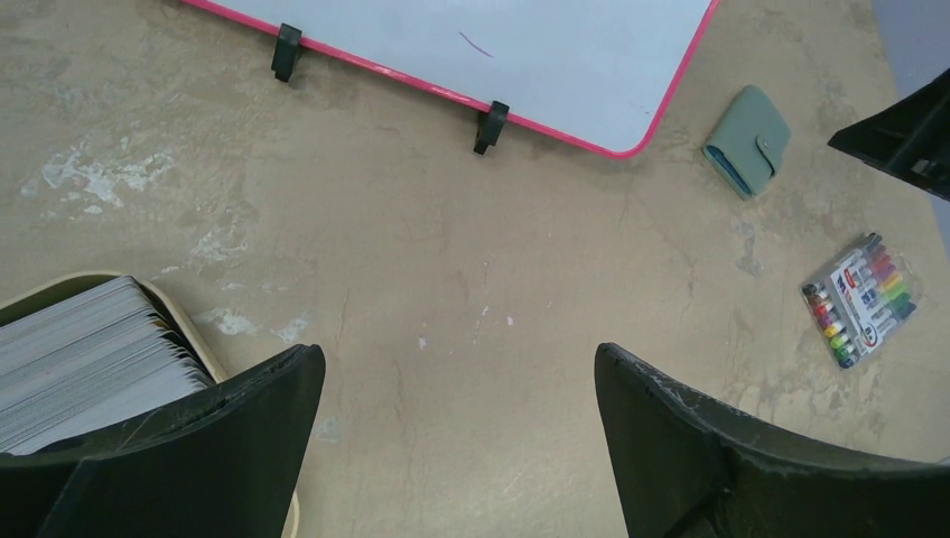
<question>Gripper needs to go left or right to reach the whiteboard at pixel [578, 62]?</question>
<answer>right</answer>
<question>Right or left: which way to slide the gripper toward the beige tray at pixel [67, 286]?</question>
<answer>left</answer>
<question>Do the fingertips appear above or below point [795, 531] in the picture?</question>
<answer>above</answer>
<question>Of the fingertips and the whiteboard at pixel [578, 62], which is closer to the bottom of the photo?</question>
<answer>the fingertips</answer>
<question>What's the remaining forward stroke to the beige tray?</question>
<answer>7.7 cm</answer>
